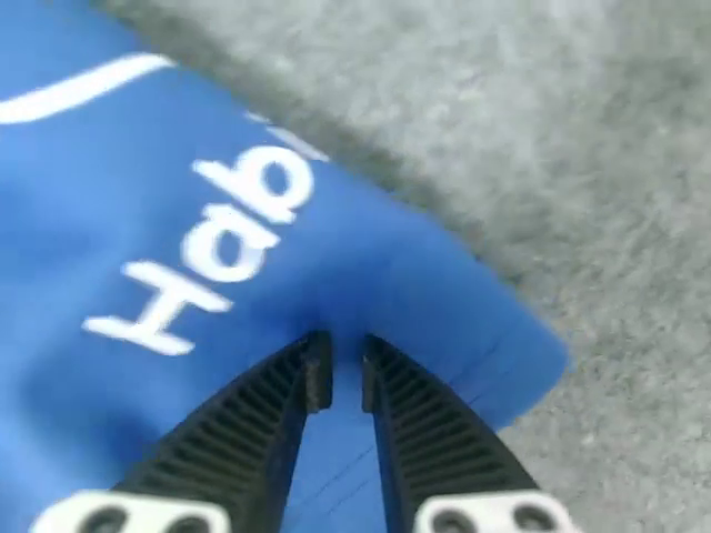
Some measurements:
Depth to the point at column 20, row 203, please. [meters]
approx. 0.114 m
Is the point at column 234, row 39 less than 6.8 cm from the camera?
no
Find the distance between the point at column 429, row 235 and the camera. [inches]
approx. 4.8 in
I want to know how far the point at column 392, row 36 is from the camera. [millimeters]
approx. 115 mm
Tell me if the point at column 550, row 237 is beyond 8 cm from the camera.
yes
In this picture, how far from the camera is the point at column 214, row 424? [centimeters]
approx. 9.4 cm
